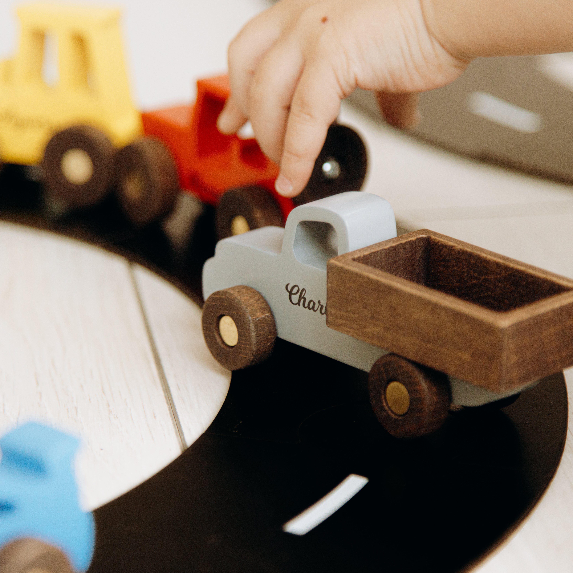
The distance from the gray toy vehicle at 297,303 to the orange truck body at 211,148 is 13 cm.
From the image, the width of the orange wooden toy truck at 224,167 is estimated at 6 cm.
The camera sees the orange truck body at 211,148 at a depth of 45 cm.
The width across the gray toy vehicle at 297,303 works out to 6 cm.
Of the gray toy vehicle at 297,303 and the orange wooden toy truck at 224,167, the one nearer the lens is the gray toy vehicle.
